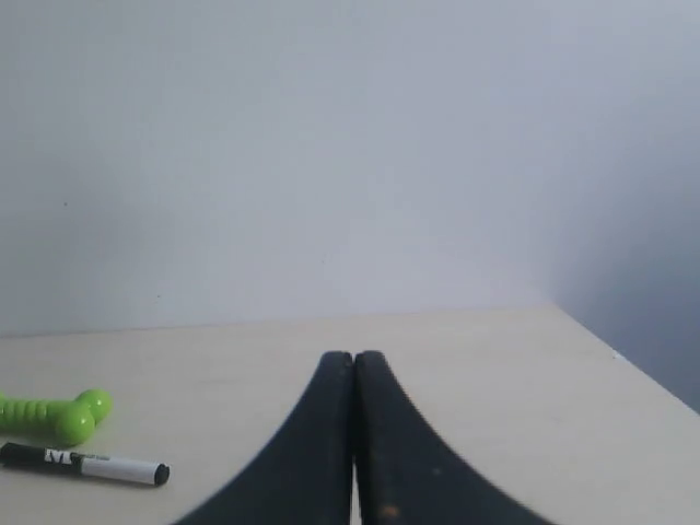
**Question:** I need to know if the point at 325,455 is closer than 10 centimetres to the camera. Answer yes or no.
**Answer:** yes

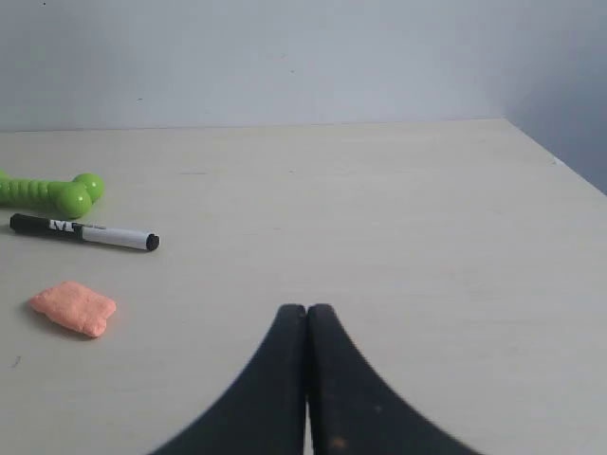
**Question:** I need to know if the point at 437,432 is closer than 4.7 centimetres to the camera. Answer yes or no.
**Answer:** no

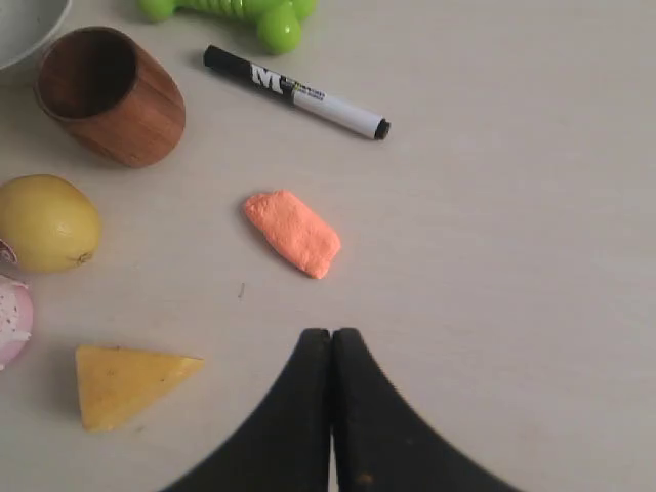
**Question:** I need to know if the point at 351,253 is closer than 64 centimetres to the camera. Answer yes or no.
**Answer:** yes

